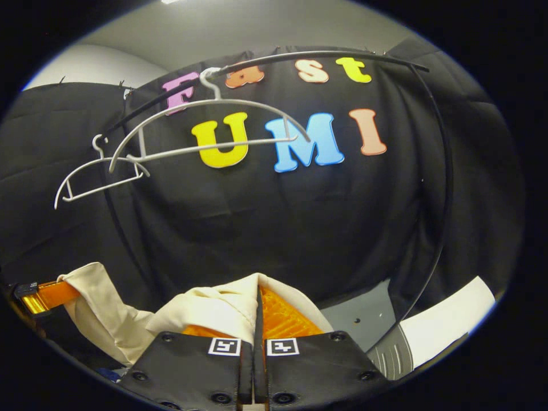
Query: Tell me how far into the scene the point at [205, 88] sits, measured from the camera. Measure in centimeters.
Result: Roughly 77.5 centimeters from the viewpoint.
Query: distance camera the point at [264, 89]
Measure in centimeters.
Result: Its depth is about 78.0 centimeters.
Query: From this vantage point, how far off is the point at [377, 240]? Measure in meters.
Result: It's roughly 1.013 meters from the lens.
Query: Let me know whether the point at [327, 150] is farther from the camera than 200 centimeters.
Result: no
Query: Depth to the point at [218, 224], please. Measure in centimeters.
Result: Looks like 91.2 centimeters.
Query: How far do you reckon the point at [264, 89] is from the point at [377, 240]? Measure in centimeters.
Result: Straight line: 119.3 centimeters.
